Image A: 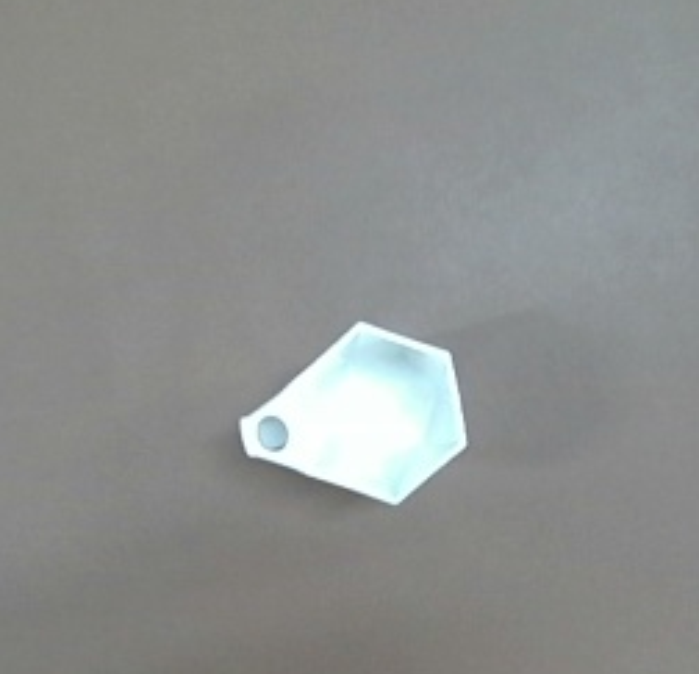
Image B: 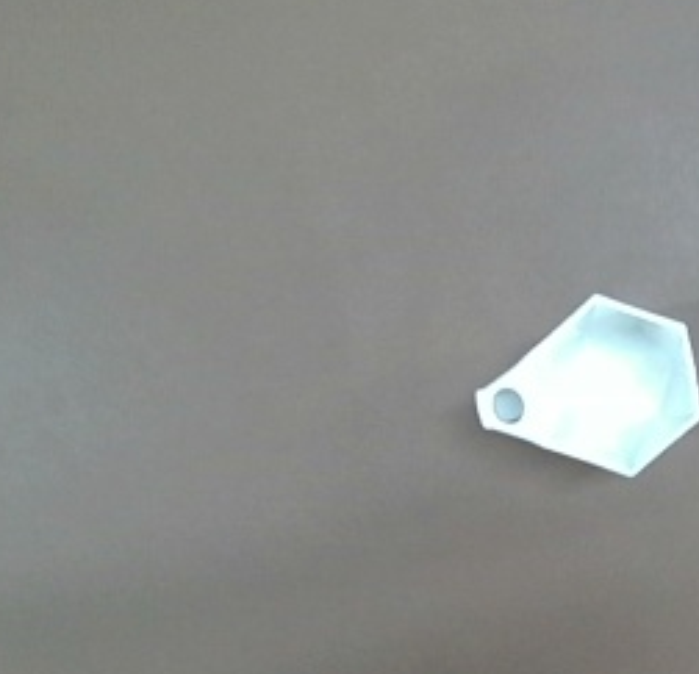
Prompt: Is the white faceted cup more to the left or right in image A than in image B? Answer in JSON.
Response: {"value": "left"}

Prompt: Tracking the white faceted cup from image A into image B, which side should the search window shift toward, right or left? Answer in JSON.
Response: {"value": "right"}

